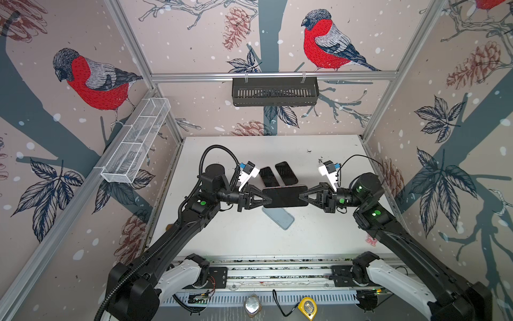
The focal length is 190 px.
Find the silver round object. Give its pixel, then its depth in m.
(252, 304), 0.603 m
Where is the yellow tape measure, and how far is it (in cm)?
(307, 306), 67.1 cm
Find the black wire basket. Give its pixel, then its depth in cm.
(278, 91), 107.9 cm
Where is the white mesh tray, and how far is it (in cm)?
(125, 162), 72.6 cm
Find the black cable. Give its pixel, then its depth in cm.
(275, 296), 70.7 cm
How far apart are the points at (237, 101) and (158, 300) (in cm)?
76.7
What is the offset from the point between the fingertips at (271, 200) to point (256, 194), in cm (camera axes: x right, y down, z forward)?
-4.8, -2.4, -2.1
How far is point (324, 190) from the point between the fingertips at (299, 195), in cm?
8.1
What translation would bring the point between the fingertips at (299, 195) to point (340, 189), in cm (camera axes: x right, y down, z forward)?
12.6, -2.2, -1.5
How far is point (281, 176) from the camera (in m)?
1.050
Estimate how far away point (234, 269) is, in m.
0.779
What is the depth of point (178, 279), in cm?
54.2
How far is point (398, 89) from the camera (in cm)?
97.5
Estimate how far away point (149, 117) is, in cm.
89.7
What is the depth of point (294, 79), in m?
0.937
